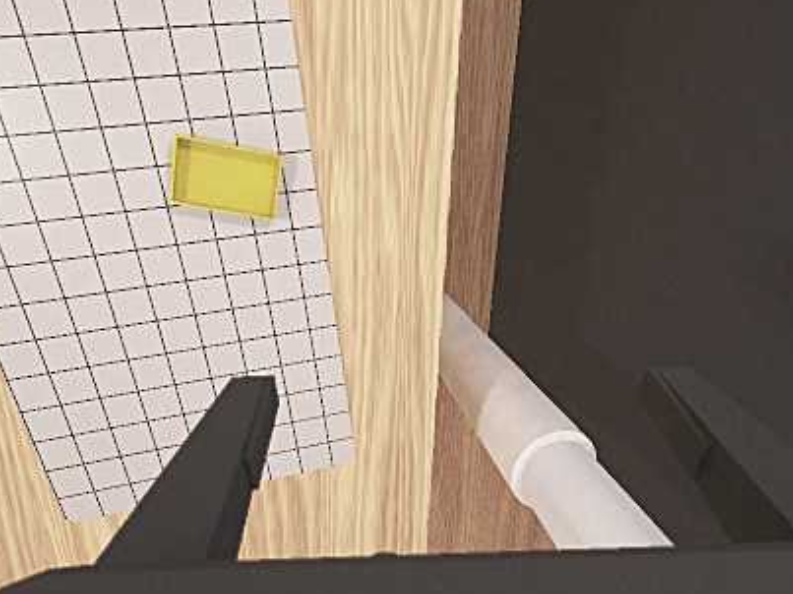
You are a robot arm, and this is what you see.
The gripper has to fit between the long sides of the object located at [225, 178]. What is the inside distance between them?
1.6 inches.
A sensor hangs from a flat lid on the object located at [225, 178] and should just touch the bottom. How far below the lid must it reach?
0.3 inches.
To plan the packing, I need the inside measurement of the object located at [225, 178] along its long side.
2.6 inches.
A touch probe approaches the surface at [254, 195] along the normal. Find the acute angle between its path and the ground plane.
90°.
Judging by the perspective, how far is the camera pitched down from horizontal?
67°.
